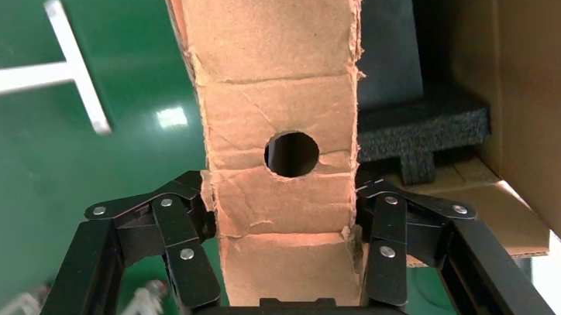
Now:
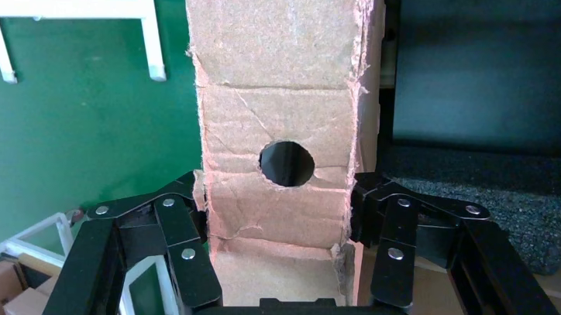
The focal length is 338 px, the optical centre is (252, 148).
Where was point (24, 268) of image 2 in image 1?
out of view
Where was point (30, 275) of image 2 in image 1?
out of view
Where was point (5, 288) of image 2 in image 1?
out of view
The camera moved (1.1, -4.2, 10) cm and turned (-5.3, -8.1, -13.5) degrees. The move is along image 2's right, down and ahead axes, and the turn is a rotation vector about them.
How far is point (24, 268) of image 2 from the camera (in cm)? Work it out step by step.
In image 1: out of view, so can't triangulate
Depth: about 212.5 cm
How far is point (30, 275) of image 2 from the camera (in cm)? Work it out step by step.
In image 1: out of view, so can't triangulate
Depth: about 210.3 cm
